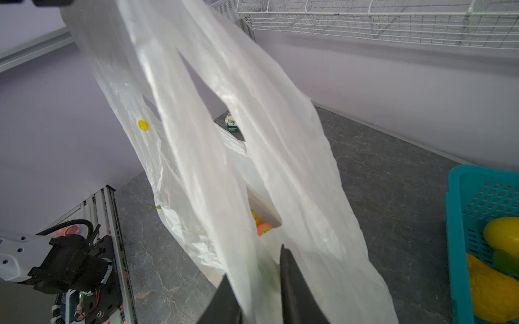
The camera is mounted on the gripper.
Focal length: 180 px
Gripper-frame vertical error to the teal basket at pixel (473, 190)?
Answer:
Down by 97 mm.
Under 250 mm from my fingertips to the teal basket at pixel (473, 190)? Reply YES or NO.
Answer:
NO.
